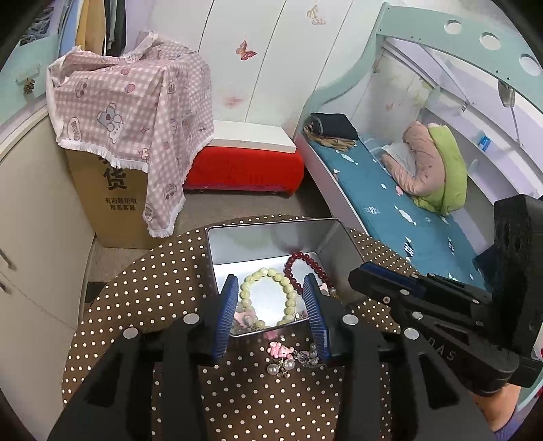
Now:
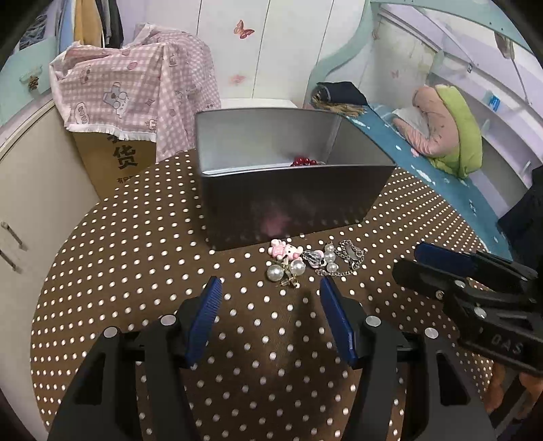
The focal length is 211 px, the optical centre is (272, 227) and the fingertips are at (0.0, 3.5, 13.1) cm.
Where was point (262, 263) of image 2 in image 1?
[263, 360]
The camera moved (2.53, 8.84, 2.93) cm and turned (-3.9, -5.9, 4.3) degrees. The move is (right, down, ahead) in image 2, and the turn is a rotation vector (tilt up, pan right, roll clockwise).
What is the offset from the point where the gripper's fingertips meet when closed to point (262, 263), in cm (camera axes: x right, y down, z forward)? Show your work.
In image 1: (263, 360)
Lens distortion: too large to triangulate
Estimated depth ~ 15.0 cm
Right of the camera = (x - centre x) * depth / focal length = (262 - 272) * 15.0 / 211 = -0.7 cm
Down from the camera = (y - centre y) * depth / focal length = (263 - 227) * 15.0 / 211 = 2.6 cm
From the fingertips = (right, down, depth) - fingertips = (-0.7, 2.6, 15.0) - (0.0, 3.5, 13.1) = (-0.7, -0.9, 1.9) cm
Between the fingers? no
